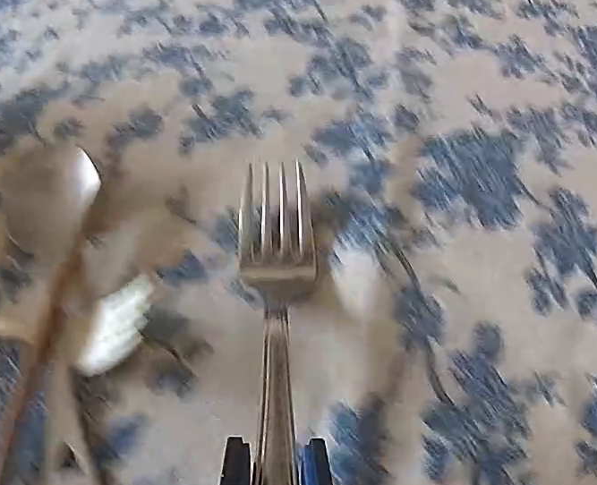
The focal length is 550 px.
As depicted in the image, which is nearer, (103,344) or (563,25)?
(103,344)

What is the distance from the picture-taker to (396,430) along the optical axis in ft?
0.50

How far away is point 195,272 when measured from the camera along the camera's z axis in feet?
0.62

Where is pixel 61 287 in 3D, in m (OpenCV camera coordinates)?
(-0.085, 0.015, 0.186)

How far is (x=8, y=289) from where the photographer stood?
0.610ft

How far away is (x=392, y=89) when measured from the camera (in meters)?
0.27

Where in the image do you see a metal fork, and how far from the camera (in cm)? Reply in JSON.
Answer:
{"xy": [276, 292], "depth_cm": 18.2}

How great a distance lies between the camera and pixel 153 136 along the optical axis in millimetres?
243

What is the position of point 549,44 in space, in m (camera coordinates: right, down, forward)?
(0.163, -0.134, 0.319)

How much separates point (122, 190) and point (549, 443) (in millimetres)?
185

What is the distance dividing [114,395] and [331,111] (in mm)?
162

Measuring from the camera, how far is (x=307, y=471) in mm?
102

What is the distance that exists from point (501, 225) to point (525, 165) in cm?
4.5

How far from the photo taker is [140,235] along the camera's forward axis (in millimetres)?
202

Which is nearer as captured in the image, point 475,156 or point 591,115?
point 475,156

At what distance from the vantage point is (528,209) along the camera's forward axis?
214 millimetres

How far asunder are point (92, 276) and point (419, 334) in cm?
11.6

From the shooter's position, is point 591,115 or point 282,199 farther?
point 591,115
